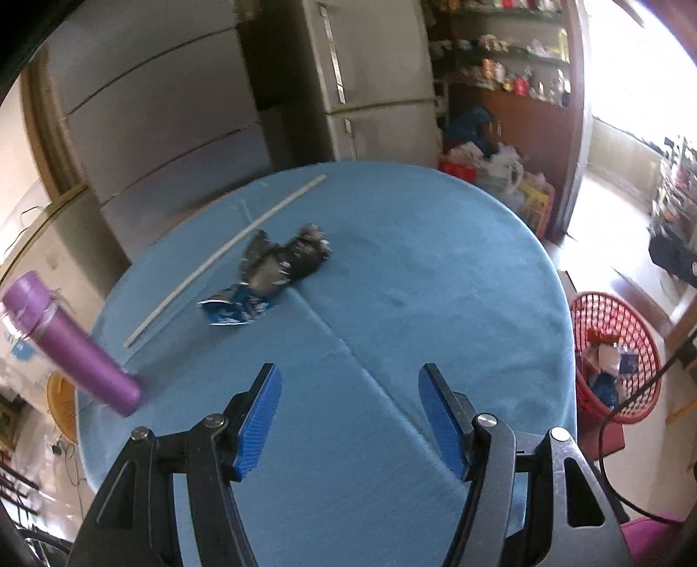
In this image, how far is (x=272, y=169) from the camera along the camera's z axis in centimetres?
77.0

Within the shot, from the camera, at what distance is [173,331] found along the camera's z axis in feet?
1.079

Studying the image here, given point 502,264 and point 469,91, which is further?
point 469,91

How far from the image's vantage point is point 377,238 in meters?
0.396

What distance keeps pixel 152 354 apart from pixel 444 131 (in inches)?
70.19

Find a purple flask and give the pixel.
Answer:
(65, 345)

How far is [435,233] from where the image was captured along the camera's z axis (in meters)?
0.386

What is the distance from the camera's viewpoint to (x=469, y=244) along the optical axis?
35.7 centimetres

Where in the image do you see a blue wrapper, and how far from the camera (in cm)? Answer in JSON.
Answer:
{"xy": [231, 308], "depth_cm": 31.7}

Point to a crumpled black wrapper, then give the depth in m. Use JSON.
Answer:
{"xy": [290, 257], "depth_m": 0.325}

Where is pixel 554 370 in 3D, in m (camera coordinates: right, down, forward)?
(0.212, 0.074, 0.207)

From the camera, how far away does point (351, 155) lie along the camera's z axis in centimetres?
87.8

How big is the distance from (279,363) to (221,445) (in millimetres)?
211

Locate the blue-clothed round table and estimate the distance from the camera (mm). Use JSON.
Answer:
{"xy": [436, 279], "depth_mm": 320}

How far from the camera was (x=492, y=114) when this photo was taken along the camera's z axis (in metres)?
1.103

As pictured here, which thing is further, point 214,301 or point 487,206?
point 487,206

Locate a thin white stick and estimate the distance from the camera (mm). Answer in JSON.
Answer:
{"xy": [223, 251], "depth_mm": 444}

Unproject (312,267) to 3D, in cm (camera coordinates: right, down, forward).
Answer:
(-4.8, -4.1, 35.3)

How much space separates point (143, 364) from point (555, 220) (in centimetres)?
177.3

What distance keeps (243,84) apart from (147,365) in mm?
751

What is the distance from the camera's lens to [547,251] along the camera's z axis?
1.169 meters

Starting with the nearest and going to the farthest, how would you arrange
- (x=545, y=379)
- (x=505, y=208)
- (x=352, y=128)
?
(x=545, y=379), (x=505, y=208), (x=352, y=128)
